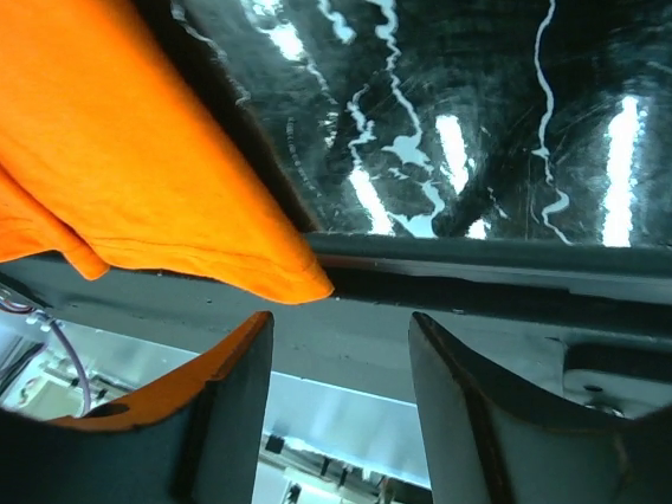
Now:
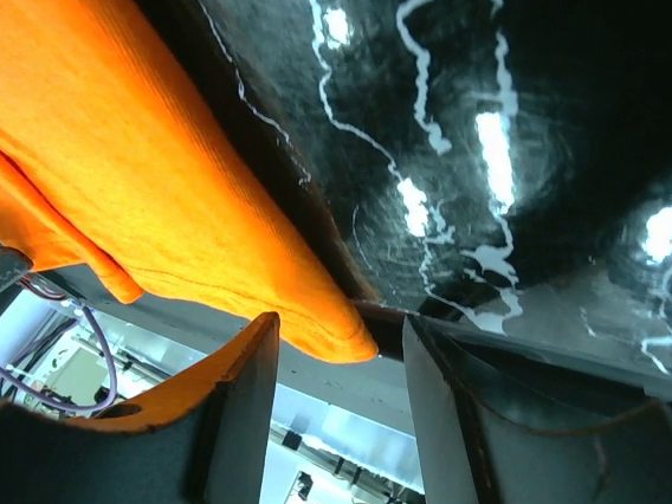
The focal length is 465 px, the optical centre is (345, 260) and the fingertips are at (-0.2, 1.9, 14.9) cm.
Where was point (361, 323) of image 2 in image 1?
[313, 257]
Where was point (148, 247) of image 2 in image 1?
[109, 212]
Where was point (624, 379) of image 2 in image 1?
[551, 283]
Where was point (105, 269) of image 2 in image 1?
[68, 243]
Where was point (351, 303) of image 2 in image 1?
[301, 235]
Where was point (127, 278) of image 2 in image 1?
[91, 253]
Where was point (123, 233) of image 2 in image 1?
[84, 200]
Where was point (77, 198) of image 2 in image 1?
[37, 166]
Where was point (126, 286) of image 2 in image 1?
[90, 262]
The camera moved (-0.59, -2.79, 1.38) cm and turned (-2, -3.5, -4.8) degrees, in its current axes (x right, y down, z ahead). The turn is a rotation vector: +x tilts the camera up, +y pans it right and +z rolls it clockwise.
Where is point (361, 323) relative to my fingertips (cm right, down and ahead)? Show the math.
In image 1: (313, 257)
Lens distortion: small
Without the rotation = (313, 257) rotated by (2, 3.5, 4.8) degrees = (342, 239)
Shift in y = 239 - 323 = -84 px
Pixels from centre = 239 - 260 = -21 px
Depth = (focal length * move down - pixels from centre * move ahead) / shift = (465 * (-2.79) - (-21) * 1.38) / (-84) = (-1297.35 - (-28.98)) / (-84) = -1268.37 / (-84) = 15.1 cm
Right of the camera = (x - centre x) * depth / focal length = (361 - 345) * 15.1 / 465 = 0.5 cm
Down from the camera = (y - centre y) * depth / focal length = (323 - 260) * 15.1 / 465 = 2.0 cm
From the fingertips = (right, down, depth) - fingertips = (0.5, 2.0, 15.1) - (-0.2, 1.9, 14.9) = (0.7, 0.1, 0.2) cm
Between the fingers? yes
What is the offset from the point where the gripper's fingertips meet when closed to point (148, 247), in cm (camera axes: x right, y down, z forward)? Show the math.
In image 1: (109, 212)
Lens distortion: small
Without the rotation = (109, 212) rotated by (2, 3.5, 4.8) degrees = (148, 179)
Shift in y = 179 - 247 = -68 px
Pixels from centre = 179 - 260 = -81 px
Depth = (focal length * move down - pixels from centre * move ahead) / shift = (465 * (-2.79) - (-81) * 1.38) / (-68) = (-1297.35 - (-111.78)) / (-68) = -1185.57 / (-68) = 17.4 cm
Right of the camera = (x - centre x) * depth / focal length = (148 - 345) * 17.4 / 465 = -7.4 cm
Down from the camera = (y - centre y) * depth / focal length = (247 - 260) * 17.4 / 465 = -0.5 cm
From the fingertips = (right, down, depth) - fingertips = (-7.4, -0.5, 17.4) - (-0.2, 1.9, 14.9) = (-7.2, -2.4, 2.5) cm
Between the fingers? no
